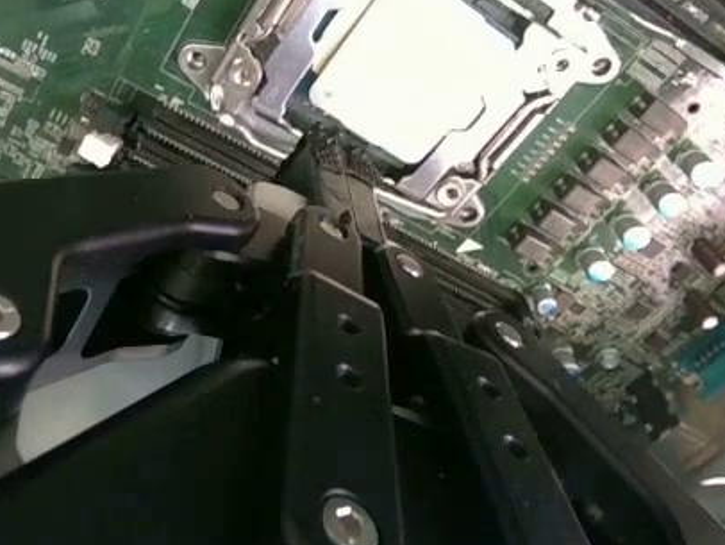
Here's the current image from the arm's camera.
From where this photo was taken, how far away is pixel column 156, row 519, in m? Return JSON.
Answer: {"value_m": 0.063}
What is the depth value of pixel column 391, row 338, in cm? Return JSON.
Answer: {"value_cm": 10.9}
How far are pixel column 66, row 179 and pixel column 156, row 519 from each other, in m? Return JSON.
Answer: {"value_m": 0.049}
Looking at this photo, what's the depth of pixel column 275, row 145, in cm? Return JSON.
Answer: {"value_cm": 19.8}
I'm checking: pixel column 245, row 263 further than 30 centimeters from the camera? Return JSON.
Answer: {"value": false}
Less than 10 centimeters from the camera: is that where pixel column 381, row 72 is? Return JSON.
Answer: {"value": false}
